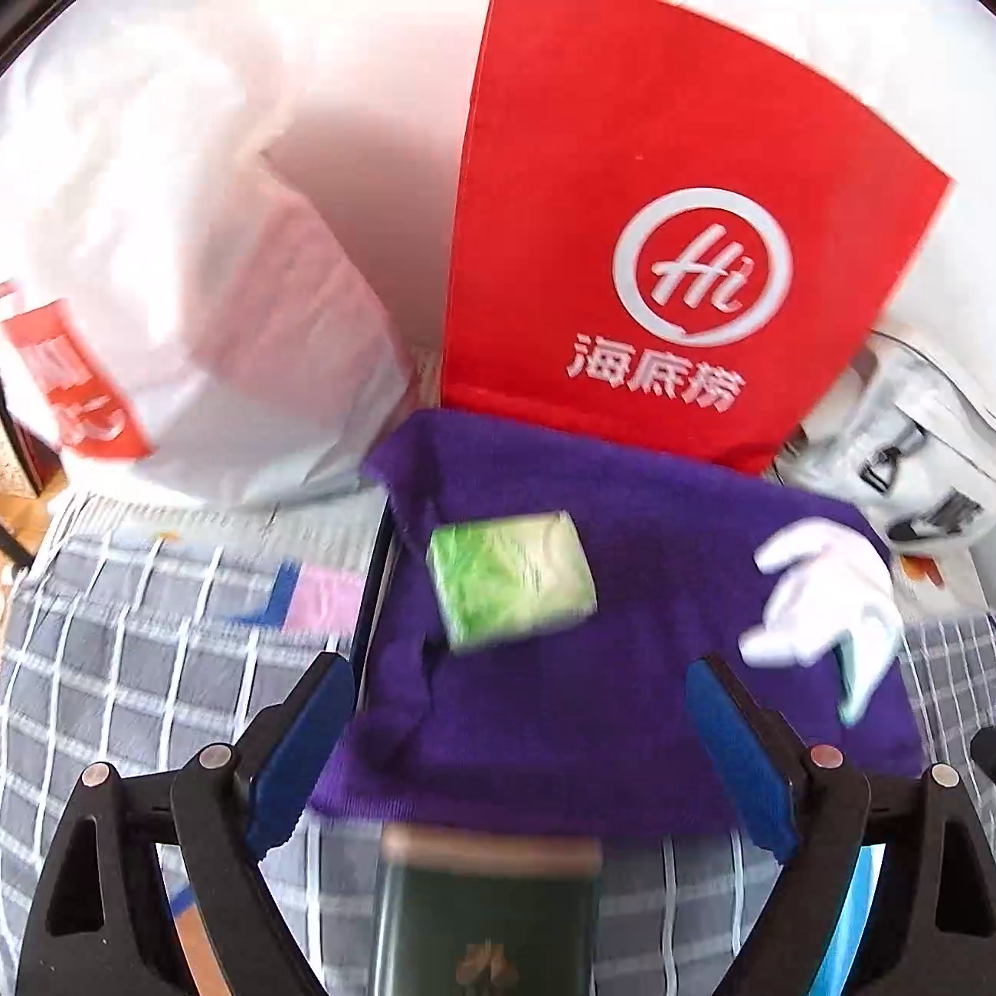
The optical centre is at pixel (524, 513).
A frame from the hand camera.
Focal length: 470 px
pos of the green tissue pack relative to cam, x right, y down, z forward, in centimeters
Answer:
[-0.5, 2.2, 21.8]
